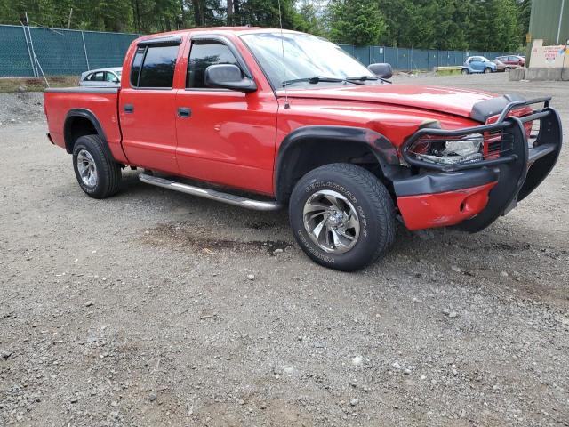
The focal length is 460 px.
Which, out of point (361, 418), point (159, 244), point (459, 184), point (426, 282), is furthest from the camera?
point (159, 244)

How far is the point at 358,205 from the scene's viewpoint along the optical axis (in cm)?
327

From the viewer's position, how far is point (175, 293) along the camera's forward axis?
11.2 feet

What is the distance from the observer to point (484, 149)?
3004 millimetres

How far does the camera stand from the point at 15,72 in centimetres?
1822

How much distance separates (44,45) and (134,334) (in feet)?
65.6

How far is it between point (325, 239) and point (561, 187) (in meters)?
3.73

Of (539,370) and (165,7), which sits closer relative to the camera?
(539,370)

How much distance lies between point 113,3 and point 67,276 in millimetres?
30321

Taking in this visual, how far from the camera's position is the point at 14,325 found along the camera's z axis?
3.04 m

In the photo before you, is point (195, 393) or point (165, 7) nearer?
point (195, 393)

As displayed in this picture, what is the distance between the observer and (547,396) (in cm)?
228

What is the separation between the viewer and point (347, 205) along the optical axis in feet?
11.3

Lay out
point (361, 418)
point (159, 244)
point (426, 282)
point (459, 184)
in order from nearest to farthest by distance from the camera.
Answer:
point (361, 418)
point (459, 184)
point (426, 282)
point (159, 244)

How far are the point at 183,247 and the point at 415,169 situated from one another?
7.12 ft

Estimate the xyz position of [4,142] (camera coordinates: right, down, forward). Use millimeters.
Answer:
(-6560, -1658, 10898)

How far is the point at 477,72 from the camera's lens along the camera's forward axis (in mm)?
43156

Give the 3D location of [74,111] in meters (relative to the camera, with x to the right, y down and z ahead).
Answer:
(-2.58, -1.25, 5.71)

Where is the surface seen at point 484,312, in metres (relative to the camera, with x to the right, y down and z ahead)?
(1.30, 0.65, 3.03)

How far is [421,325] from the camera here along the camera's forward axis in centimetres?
291

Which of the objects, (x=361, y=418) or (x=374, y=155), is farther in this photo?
(x=374, y=155)

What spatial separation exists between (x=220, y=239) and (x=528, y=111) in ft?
9.15

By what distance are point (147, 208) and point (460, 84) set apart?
23021 millimetres
